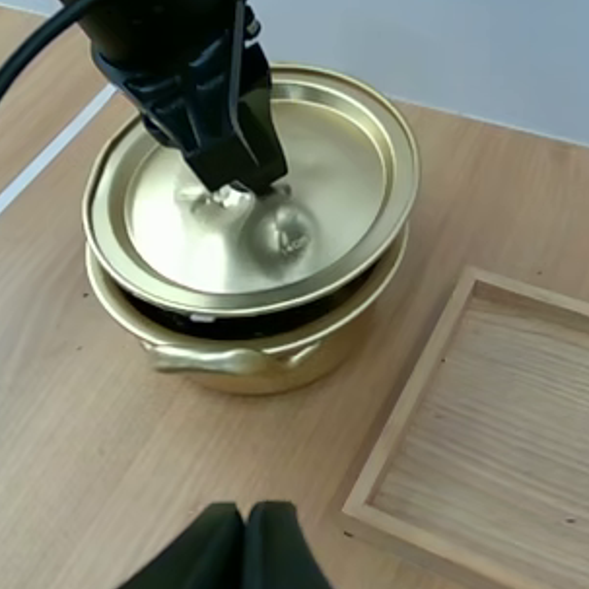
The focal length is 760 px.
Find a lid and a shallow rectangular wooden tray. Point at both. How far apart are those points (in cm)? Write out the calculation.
Lid: pixel (222, 255), depth: about 35.0 cm
Shallow rectangular wooden tray: pixel (586, 461), depth: about 36.3 cm
Difference in the image plane: about 19.9 cm
Depth difference = 36.3 - 35.0 = 1.3 cm
Total distance = sqrt(difference in the image plane^2 + depth difference^2) = sqrt(19.9^2 + 1.3^2) = 19.9 cm
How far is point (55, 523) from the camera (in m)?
0.375
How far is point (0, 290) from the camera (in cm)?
46.9
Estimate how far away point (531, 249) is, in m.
0.454
